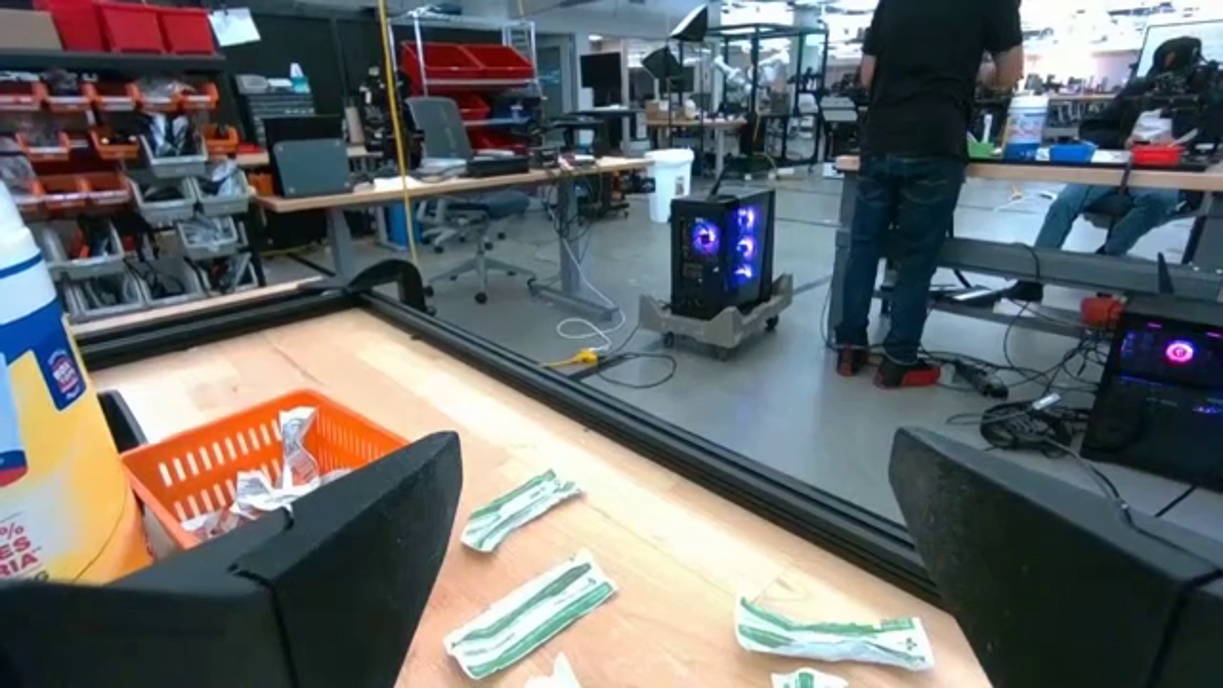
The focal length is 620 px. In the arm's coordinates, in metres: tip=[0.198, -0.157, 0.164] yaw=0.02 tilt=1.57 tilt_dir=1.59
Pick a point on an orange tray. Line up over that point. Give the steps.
Orange tray: pixel (230, 469)
Going straight down, the gripper lands: below the picture
Offset right in the picture ≈ -0.251 m
Offset up in the picture ≈ 0.230 m
Picture right, in the arm's axes = (cos(yaw), sin(yaw)) = (cos(0.02), sin(0.02)) = (1.000, 0.020)
Picture up, in the arm's axes = (-sin(yaw), cos(yaw)) = (-0.020, 1.000)
Move = offset right · picture right + offset up · picture up = -0.251 · (1.000, 0.020) + 0.230 · (-0.020, 1.000) = (-0.256, 0.225) m
Goal = tip + move = (0.198, -0.157) + (-0.256, 0.225) = (-0.058, 0.068) m
Distance to move = √((-0.256)² + 0.225²) = 0.341 m
Lined up before moving (within 0.02 m)? 0.341 ≥ 0.02, so no
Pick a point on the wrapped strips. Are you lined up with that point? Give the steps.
Wrapped strips: pixel (524, 616)
Going straight down, the gripper lands: below the picture
Offset right in the picture ≈ -0.062 m
Offset up in the picture ≈ 0.148 m
Picture right, in the arm's axes = (cos(yaw), sin(yaw)) = (cos(0.02), sin(0.02)) = (1.000, 0.020)
Picture up, in the arm's axes = (-sin(yaw), cos(yaw)) = (-0.020, 1.000)
Move = offset right · picture right + offset up · picture up = -0.062 · (1.000, 0.020) + 0.148 · (-0.020, 1.000) = (-0.065, 0.147) m
Goal = tip + move = (0.198, -0.157) + (-0.065, 0.147) = (0.133, -0.010) m
Distance to move = √((-0.065)² + 0.147²) = 0.161 m
Lined up (within 0.02 m)? 0.161 ≥ 0.02, so no
